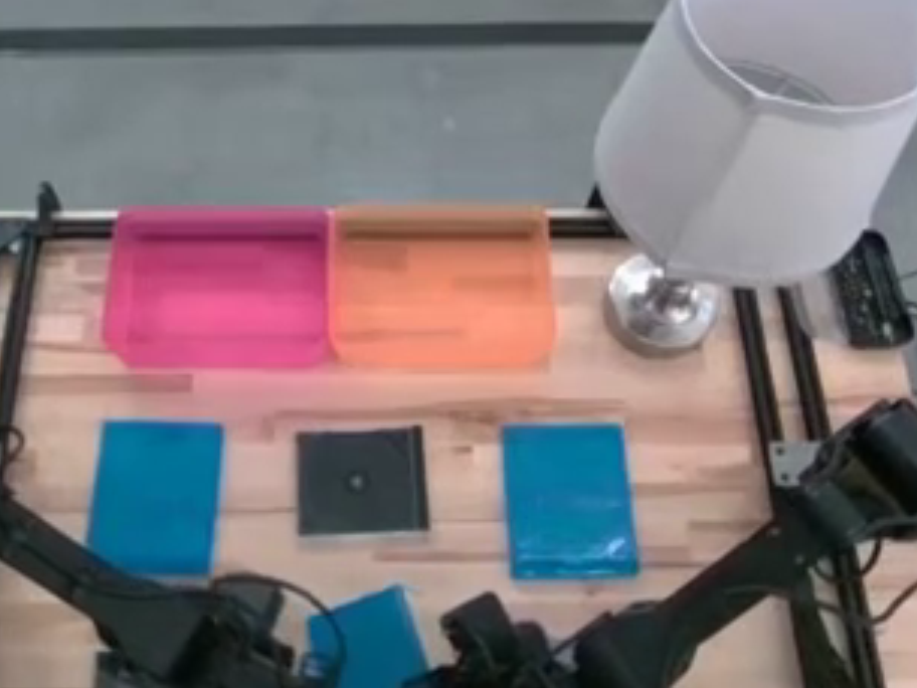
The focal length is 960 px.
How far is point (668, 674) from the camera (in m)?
0.679
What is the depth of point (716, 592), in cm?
67.0
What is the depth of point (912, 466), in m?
0.656
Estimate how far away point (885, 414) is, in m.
0.678
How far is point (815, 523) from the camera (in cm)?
63.9
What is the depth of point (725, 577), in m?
0.668
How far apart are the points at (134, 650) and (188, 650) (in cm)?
4.3
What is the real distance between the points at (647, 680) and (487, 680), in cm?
14.8
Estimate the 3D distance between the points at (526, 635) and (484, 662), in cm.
9.3
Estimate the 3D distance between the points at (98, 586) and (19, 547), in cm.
6.6
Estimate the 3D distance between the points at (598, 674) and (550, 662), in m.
0.042
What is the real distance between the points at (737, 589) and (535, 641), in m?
0.251
